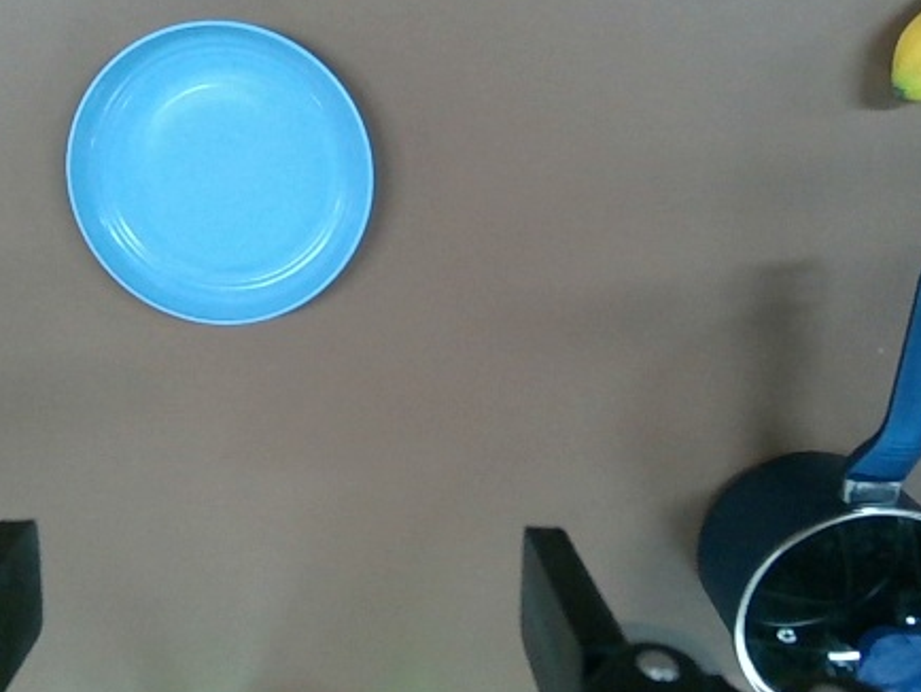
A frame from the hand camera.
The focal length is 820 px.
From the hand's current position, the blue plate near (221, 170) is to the left.
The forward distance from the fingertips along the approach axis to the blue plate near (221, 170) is 0.40 m.
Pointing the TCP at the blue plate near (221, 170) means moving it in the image up.
